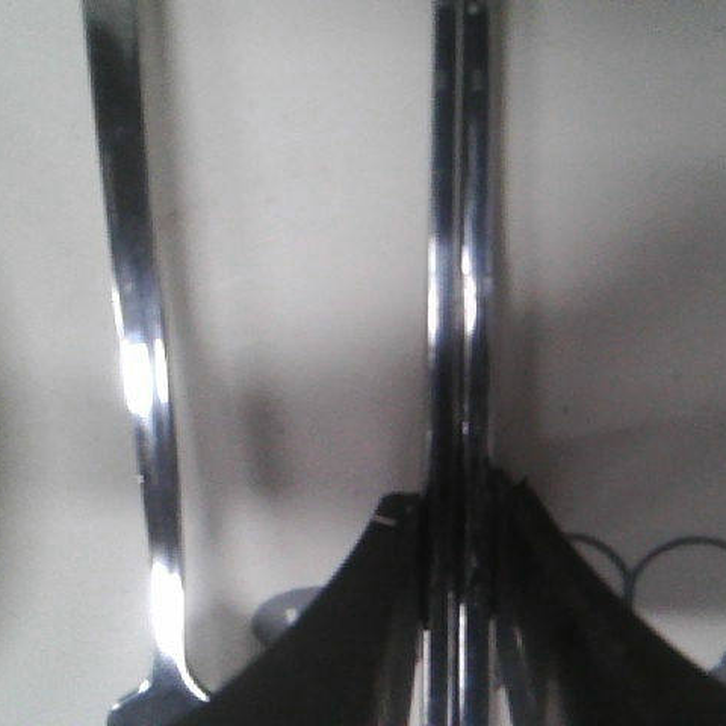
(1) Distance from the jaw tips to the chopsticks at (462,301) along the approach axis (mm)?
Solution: 13
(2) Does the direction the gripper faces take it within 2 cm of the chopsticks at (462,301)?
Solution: no
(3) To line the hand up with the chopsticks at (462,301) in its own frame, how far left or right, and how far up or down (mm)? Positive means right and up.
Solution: [-1, 37]
